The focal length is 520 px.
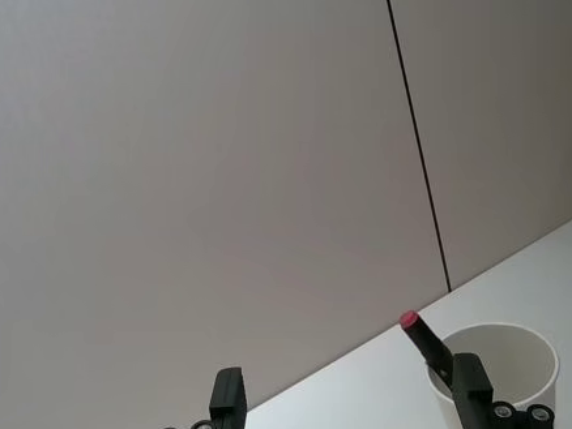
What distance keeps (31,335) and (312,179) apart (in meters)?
0.29

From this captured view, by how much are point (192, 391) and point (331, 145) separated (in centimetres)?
28.5

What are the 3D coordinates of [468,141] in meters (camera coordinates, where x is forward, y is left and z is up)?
(0.601, -0.218, 0.088)

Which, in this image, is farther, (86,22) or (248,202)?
(248,202)

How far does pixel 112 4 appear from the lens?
1.387 ft

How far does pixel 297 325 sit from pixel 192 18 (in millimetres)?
322

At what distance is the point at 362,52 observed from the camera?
52.1 cm

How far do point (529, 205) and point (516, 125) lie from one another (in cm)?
11.3

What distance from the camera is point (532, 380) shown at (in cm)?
35.7

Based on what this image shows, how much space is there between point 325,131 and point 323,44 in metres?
0.09

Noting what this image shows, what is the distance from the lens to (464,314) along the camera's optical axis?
1.890ft

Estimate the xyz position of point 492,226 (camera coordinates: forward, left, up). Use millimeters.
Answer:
(645, -267, -15)

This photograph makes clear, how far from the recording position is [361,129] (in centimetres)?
53.9

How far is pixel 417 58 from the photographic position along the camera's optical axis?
0.55 metres

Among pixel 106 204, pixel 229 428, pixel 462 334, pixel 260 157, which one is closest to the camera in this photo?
pixel 229 428

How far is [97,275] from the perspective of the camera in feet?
1.52

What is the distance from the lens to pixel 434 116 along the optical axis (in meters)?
0.57

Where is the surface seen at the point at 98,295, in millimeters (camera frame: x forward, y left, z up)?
(466, 164, -71)

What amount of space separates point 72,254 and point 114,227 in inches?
1.58

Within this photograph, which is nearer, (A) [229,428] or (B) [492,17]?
(A) [229,428]

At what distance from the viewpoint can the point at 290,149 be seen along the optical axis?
0.51 m

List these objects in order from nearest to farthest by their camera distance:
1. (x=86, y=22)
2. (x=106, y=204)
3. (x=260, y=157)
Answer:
1. (x=86, y=22)
2. (x=106, y=204)
3. (x=260, y=157)

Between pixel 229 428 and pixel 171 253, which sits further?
pixel 171 253
